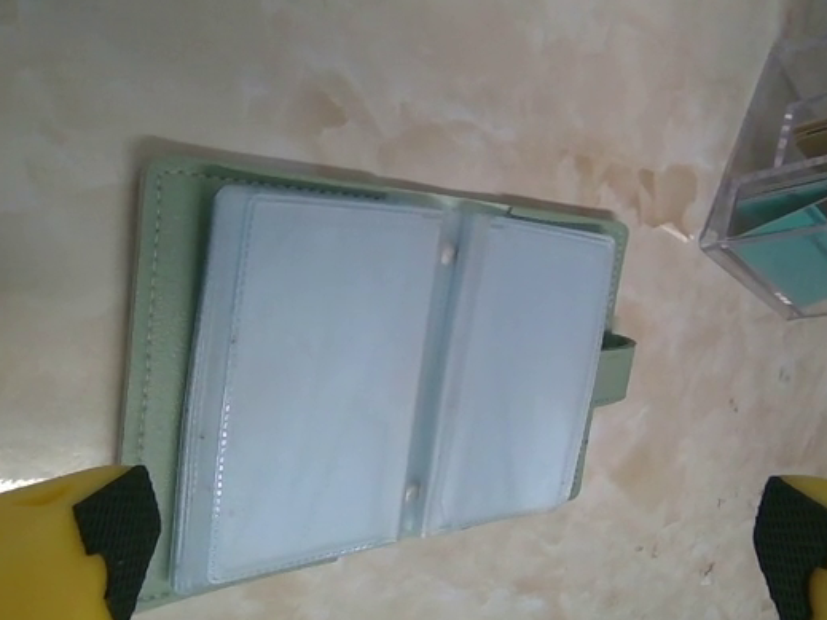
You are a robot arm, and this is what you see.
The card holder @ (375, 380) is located 76 millimetres from the end effector's fingertips.
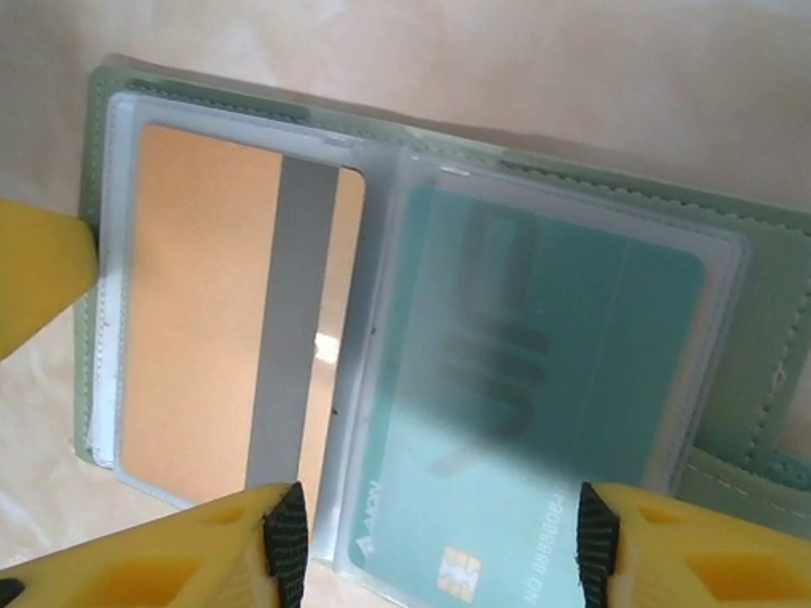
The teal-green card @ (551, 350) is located 38 millimetres from the end effector's fingertips.
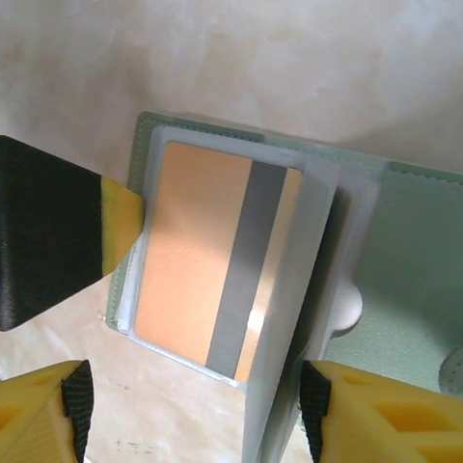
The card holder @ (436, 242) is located 87 millimetres from the end effector's fingertips.
